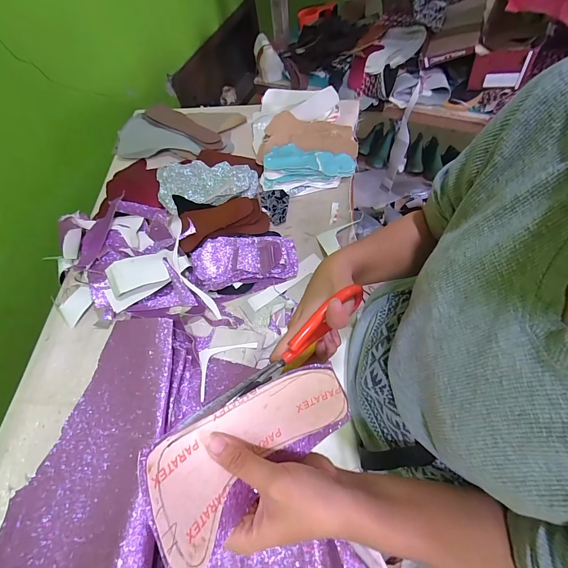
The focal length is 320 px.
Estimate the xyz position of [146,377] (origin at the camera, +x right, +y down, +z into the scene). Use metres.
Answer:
(-0.227, 0.154, 0.526)

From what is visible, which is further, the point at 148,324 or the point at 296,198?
the point at 296,198

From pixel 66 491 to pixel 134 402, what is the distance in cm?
14.3

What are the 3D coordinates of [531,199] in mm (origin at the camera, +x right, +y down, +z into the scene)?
(169, -58, 223)

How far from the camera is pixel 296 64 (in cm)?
110.3

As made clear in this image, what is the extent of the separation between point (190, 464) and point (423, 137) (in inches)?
60.17

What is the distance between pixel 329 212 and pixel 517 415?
55.1 cm

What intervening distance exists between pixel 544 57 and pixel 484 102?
0.20 meters

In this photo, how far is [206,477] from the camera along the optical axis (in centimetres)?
22.1

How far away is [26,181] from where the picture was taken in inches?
42.15

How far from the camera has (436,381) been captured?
0.27 metres

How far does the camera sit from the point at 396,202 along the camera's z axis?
161.7cm

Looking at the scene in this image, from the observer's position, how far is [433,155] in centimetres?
140.8

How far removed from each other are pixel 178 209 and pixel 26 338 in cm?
83.1

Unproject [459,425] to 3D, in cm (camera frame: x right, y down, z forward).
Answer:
(13.1, 10.6, 24.3)

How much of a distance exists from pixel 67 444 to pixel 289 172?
64.3 centimetres

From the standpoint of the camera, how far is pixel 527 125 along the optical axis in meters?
0.23

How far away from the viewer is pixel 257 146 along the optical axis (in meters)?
0.80

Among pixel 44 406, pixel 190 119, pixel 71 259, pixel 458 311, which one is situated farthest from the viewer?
pixel 190 119

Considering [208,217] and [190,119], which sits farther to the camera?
[190,119]

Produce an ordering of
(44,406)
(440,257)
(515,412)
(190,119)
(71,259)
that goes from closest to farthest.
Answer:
(515,412) → (440,257) → (44,406) → (71,259) → (190,119)

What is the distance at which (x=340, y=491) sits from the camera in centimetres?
23.0

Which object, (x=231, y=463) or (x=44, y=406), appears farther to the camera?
(x=44, y=406)
